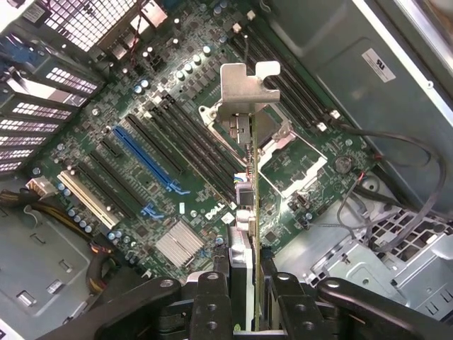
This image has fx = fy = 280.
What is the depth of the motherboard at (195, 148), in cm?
33.1
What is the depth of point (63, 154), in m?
0.326
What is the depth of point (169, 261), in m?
0.345
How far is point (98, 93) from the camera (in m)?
0.320
